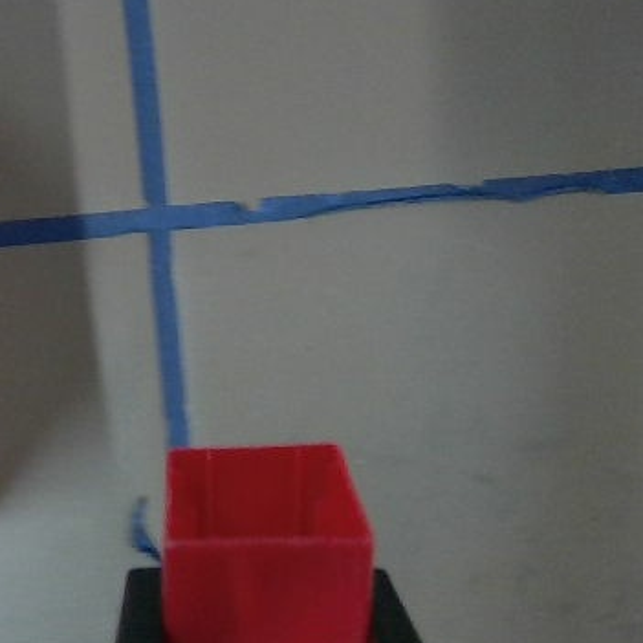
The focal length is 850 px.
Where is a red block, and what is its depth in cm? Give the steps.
Location: (270, 541)
Opposite edges: (163, 599), (370, 599)
Size in pixels = 370 - 163 = 207 px
Actual size ≈ 3.3 cm
Distance from the camera = focal length · actual size / size in pixels = 850 · 3.3 / 207 = 13.6 cm
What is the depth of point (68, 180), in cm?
33.0
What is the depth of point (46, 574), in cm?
36.8
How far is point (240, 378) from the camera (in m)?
0.352
